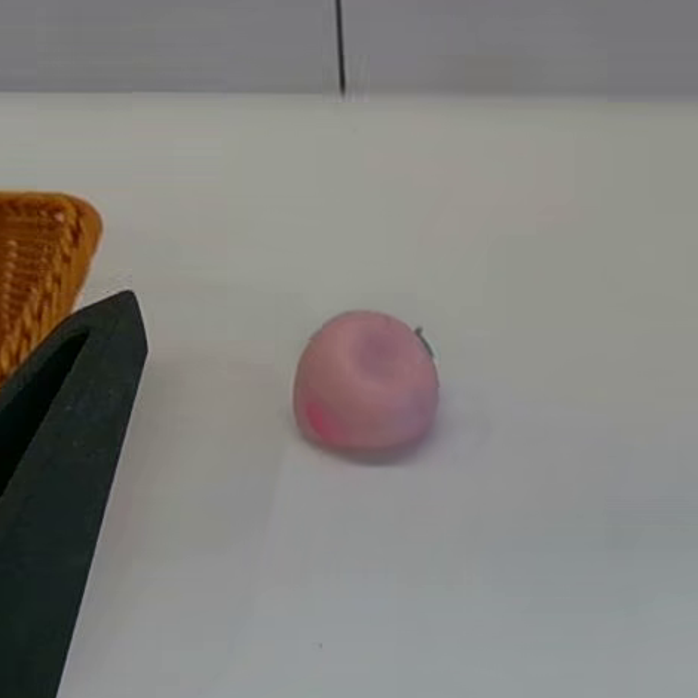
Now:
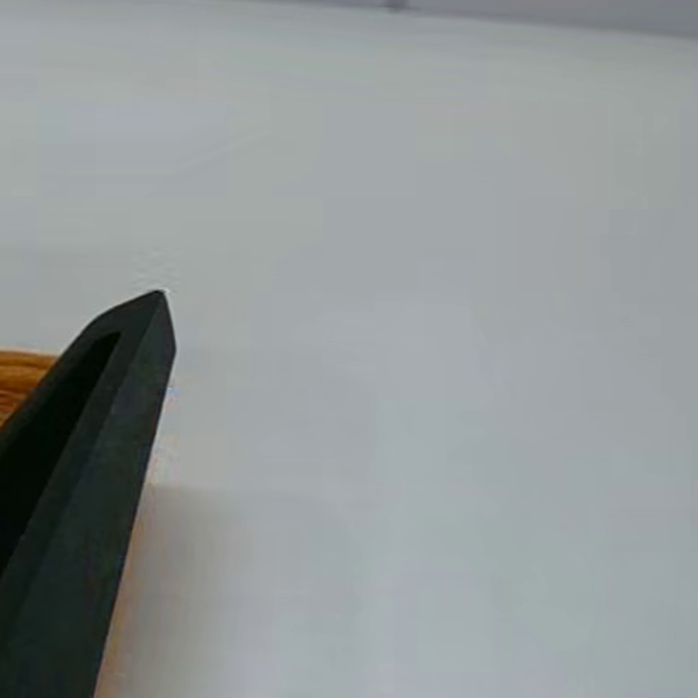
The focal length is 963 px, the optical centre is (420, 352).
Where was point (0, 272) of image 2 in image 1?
hidden
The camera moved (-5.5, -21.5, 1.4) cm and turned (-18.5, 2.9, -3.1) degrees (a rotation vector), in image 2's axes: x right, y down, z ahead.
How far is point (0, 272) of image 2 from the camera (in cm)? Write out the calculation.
Same point in image 1: hidden, so can't triangulate
Depth ≈ 47.5 cm
